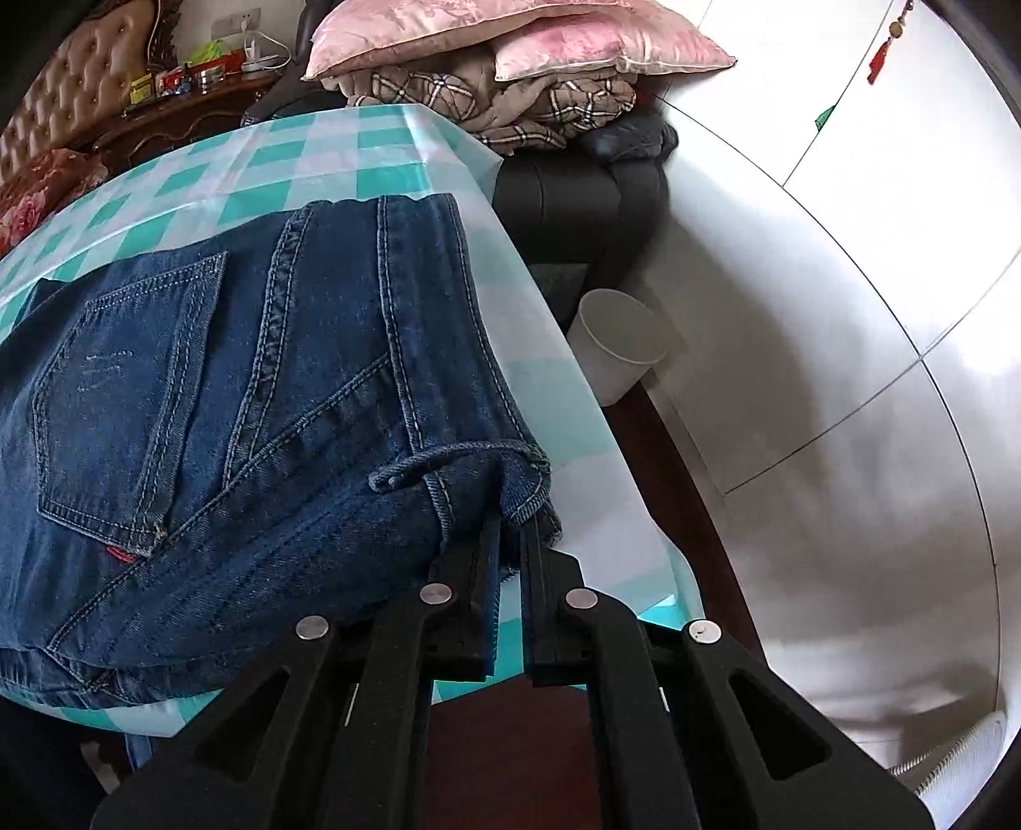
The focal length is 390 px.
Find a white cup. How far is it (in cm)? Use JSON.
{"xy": [619, 338], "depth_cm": 92.2}
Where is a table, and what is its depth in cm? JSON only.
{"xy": [396, 159], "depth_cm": 27.8}
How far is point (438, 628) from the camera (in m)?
0.07
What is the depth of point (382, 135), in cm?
30.7
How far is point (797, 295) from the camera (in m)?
0.56
